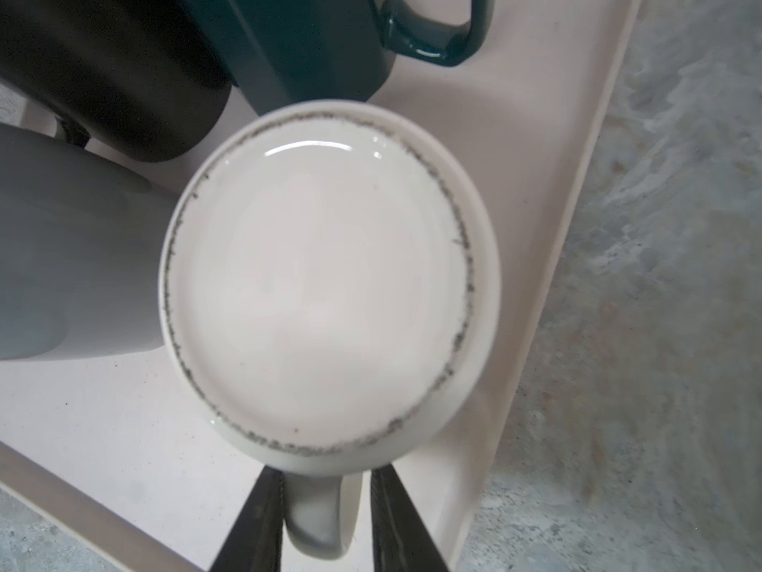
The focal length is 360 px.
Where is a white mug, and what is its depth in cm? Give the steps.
Position in the image: (331, 284)
Opposite edges: (216, 429), (443, 146)
Size in pixels = √((443 - 216)² + (429 - 146)²) = 363 px
Physical size ≈ 7.0 cm
Depth = focal length × physical size / size in pixels = 360 × 7.0 / 363 = 6.9 cm
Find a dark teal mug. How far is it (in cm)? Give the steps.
Position in the image: (303, 15)
Opposite edges: (198, 25), (488, 25)
Size in pixels = 488 - 198 = 290 px
Physical size ≈ 9.8 cm
Depth = focal length × physical size / size in pixels = 360 × 9.8 / 290 = 12.2 cm
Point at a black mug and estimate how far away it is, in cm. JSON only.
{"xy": [64, 15], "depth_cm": 10.9}
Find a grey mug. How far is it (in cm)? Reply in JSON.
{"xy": [0, 236], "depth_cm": 9.6}
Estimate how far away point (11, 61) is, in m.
0.115
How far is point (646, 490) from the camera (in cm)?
13.4
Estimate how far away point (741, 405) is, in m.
0.130
